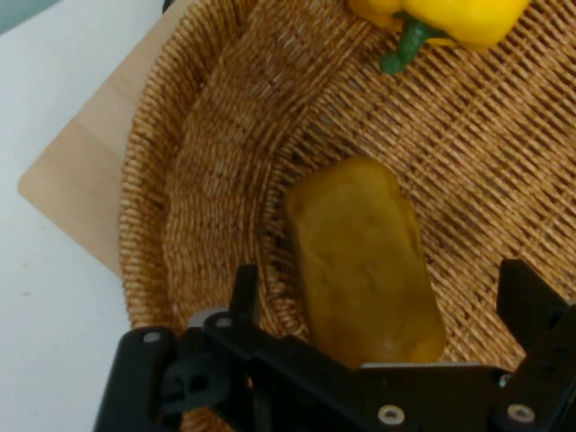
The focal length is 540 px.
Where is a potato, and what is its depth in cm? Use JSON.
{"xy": [364, 261], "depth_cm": 20.9}
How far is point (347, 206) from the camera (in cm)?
21.2
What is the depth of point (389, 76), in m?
0.26
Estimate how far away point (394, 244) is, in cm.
21.0
